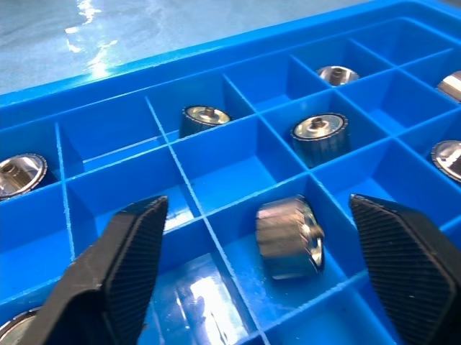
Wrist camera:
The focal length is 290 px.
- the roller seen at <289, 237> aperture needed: 3.0 cm
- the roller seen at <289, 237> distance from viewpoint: 12.4 cm
